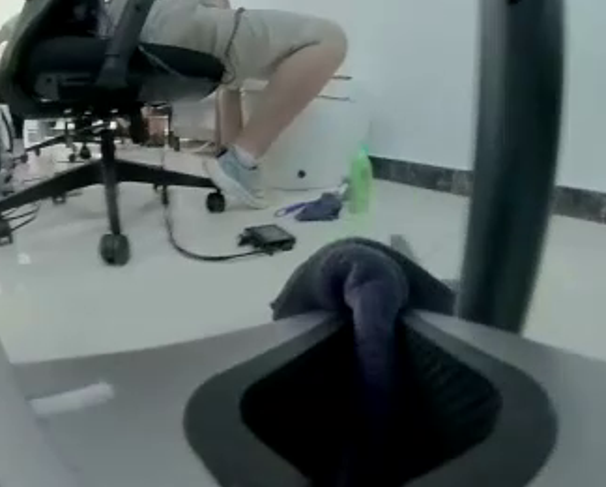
Given 13 centimeters, is the dark blue cloth at (356,311) nearer the camera than that? Yes
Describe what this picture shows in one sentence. A low view across a pale, shiny floor shows a person in shorts and sneakers sitting on a wheeled office chair, with a few items on the floor and a dark cloth near the camera.
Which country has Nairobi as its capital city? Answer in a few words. Kenya
Tell me how far it is between the surface at (167,364) and the dark blue cloth at (356,311). Report lengths in cm. Number only. 6.1
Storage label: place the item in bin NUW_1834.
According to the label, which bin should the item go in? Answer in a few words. Bin NUW_1834
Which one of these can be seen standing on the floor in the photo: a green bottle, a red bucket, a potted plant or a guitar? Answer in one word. Bottle
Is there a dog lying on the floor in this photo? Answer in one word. No
